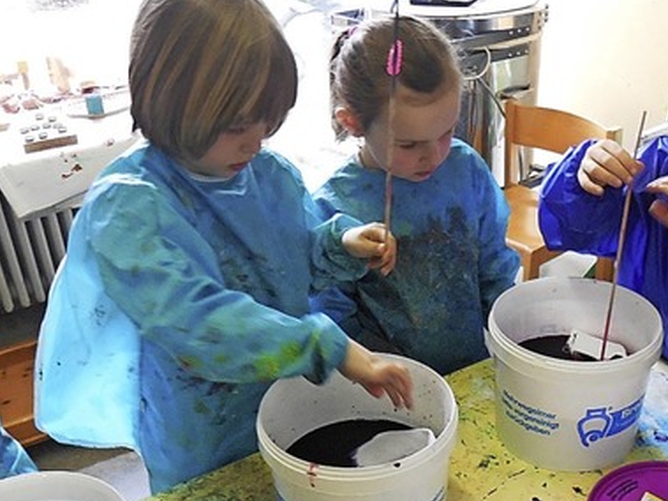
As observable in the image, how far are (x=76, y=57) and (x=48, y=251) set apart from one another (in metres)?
0.65

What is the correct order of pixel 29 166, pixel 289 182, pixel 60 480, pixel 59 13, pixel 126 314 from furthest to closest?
pixel 59 13, pixel 29 166, pixel 289 182, pixel 126 314, pixel 60 480

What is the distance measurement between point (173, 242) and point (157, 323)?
0.34ft

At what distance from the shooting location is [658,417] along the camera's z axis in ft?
3.20

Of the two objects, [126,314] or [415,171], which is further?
[415,171]

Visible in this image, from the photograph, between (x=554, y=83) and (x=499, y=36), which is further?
(x=554, y=83)

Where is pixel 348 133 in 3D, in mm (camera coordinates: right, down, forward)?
(23, -181, 1204)

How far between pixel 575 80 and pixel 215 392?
7.00ft

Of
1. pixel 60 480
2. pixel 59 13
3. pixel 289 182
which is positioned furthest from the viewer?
pixel 59 13

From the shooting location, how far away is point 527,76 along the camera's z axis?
2356 millimetres

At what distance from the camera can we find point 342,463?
0.80 meters

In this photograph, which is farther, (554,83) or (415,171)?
(554,83)

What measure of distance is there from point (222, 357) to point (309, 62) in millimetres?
1950

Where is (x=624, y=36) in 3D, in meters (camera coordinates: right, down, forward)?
(0.96, -0.70, 2.51)

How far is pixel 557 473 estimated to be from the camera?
0.89 metres

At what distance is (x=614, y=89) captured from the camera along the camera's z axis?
2584 millimetres

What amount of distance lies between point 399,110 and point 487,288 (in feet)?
1.15

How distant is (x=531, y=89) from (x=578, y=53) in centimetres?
42

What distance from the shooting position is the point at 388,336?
123 cm

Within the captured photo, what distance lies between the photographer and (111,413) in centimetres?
103

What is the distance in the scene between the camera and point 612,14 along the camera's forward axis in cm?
253

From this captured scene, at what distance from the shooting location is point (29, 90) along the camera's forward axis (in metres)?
2.46

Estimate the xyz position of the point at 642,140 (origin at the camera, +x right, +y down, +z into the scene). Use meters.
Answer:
(0.50, -0.18, 1.23)
